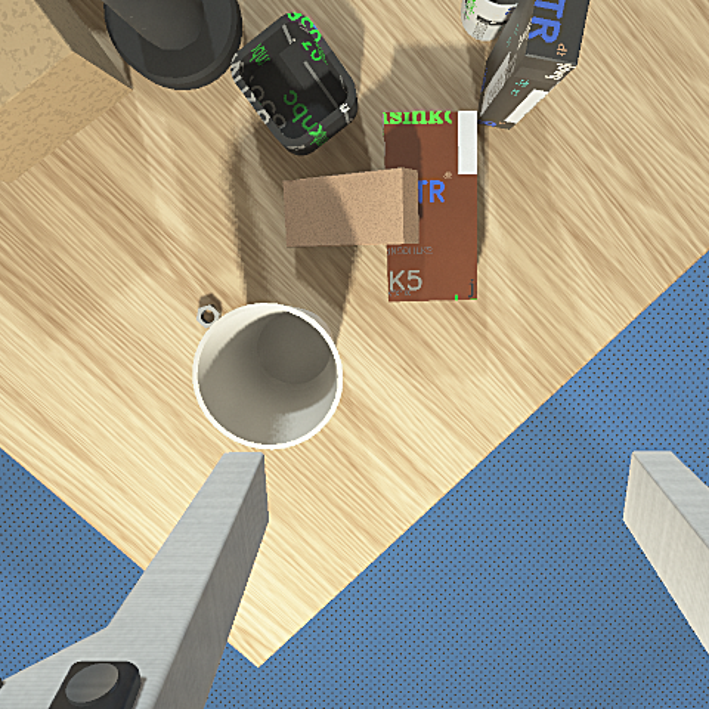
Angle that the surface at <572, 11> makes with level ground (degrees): 0°
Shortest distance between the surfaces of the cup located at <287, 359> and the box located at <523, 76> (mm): 173 millimetres
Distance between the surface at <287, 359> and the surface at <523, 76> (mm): 261 millimetres
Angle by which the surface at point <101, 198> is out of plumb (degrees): 90°
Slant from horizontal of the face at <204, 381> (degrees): 81°
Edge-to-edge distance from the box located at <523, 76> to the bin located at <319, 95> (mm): 87 millimetres
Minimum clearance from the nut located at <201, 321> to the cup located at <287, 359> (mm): 28 millimetres
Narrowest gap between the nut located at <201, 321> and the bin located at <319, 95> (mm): 128 millimetres
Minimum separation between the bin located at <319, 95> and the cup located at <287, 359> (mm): 108 millimetres
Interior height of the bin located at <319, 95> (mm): 33 millimetres
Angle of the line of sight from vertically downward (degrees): 10°
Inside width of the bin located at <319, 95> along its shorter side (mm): 54 millimetres
